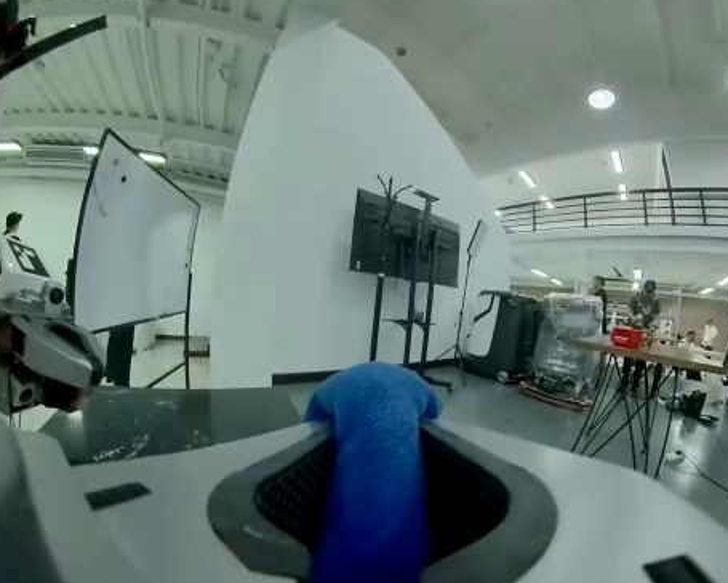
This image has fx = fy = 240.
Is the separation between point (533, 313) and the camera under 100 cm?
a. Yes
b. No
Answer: b
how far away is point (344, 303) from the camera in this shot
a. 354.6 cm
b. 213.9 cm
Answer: b
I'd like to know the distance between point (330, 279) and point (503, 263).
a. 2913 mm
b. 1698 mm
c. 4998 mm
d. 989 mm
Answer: a
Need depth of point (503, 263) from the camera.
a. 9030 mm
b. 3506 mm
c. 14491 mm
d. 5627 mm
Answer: b
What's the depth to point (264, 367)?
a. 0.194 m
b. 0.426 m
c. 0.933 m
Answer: c
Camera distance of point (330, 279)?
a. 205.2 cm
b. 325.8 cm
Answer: a
